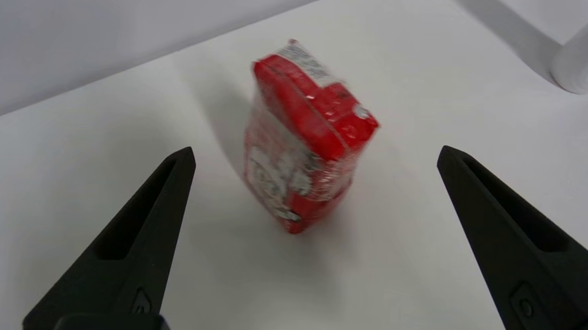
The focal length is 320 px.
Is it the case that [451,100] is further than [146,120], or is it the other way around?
[451,100]

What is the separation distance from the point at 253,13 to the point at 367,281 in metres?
0.218

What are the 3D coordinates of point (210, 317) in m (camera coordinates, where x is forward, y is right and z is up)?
(0.159, -0.042, -0.076)

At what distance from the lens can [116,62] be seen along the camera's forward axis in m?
0.228

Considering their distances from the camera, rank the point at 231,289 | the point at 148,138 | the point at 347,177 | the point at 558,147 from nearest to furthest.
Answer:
the point at 347,177 → the point at 231,289 → the point at 148,138 → the point at 558,147

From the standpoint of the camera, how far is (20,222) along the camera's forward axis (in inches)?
6.84

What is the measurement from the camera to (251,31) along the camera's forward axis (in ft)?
0.844

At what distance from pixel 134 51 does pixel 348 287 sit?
0.212 metres

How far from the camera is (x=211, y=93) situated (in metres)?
0.226

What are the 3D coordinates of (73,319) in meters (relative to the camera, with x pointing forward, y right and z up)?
(0.058, -0.040, -0.028)

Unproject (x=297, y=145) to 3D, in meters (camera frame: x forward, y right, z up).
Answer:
(0.119, 0.001, 0.007)

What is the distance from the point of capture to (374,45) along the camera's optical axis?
0.262 m

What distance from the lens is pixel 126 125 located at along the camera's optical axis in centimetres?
20.8

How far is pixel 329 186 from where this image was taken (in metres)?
0.131

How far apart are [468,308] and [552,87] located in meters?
0.198

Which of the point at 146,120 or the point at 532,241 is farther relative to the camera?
the point at 146,120

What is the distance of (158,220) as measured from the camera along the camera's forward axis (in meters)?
0.087

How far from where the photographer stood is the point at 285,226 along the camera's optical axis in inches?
6.88

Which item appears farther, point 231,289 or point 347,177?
point 231,289

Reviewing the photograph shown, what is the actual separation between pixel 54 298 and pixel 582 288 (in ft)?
0.353

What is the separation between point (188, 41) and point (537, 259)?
250mm

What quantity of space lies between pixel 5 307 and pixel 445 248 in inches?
9.08

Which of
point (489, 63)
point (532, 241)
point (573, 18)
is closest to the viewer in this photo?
point (532, 241)
